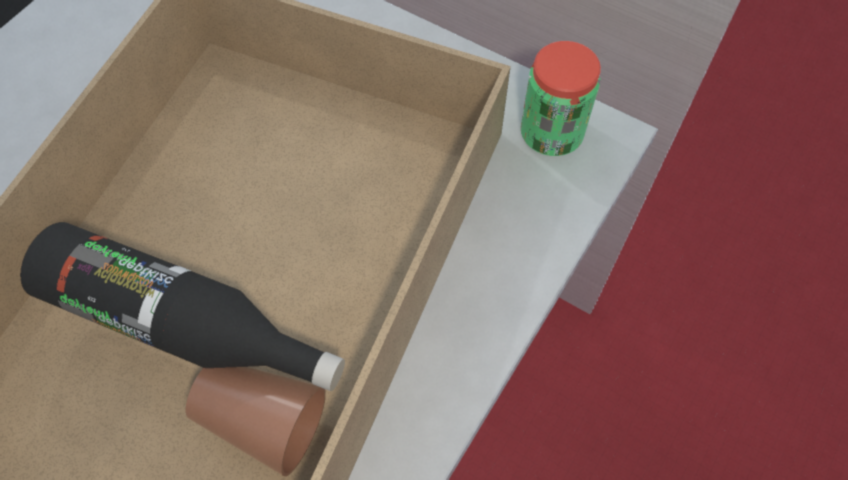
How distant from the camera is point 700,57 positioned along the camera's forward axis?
0.983 m

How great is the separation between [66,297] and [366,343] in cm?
28.4

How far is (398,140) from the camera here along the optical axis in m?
0.897

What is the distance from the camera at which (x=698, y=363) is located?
1667mm

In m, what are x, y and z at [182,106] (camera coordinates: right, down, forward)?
(-0.294, -0.162, 0.924)

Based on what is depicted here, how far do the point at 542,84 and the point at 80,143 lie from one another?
0.489 meters

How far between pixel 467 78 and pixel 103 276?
16.62 inches

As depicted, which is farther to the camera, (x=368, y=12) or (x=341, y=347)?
(x=368, y=12)

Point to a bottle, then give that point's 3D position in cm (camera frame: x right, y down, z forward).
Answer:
(164, 305), at (-22.5, 5.7, 65.8)

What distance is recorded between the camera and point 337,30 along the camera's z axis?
33.41 inches

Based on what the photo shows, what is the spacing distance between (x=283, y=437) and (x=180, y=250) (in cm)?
27.9

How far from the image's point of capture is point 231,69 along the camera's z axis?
95.1 cm

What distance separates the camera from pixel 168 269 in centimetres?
68.3

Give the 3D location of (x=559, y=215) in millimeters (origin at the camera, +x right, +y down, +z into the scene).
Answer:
(152, -27, 850)

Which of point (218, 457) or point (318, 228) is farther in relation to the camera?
point (318, 228)

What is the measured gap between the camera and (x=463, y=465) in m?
1.569

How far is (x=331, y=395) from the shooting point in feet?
2.469

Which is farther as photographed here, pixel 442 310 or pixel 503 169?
pixel 503 169
